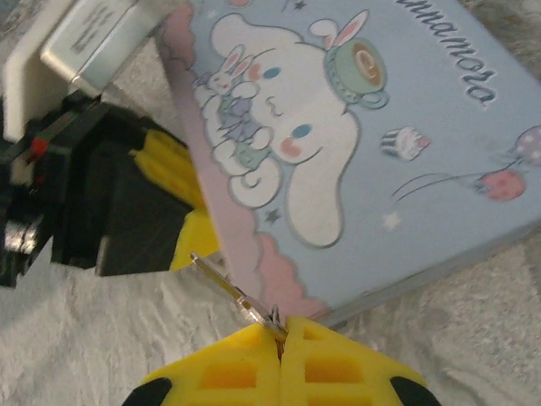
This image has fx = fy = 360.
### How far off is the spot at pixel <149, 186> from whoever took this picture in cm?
14.7 cm

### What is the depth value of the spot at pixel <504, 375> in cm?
15.9 cm

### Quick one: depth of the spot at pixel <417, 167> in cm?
13.5 cm

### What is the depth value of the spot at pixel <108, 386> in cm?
24.1 cm

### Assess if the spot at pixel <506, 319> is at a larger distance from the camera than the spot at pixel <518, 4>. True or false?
false

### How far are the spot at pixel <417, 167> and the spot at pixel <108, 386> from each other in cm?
24.1 cm

